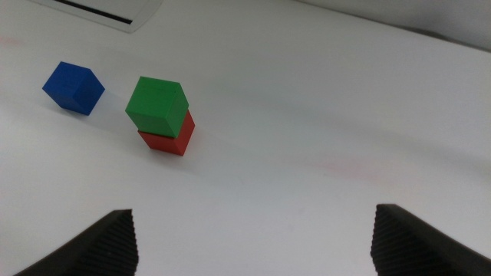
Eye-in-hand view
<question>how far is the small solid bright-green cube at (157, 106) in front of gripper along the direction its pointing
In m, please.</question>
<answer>0.283 m</answer>
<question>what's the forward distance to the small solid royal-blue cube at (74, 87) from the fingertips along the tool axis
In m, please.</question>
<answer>0.361 m</answer>
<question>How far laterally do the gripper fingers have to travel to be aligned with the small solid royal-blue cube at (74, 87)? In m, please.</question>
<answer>left: 0.238 m</answer>
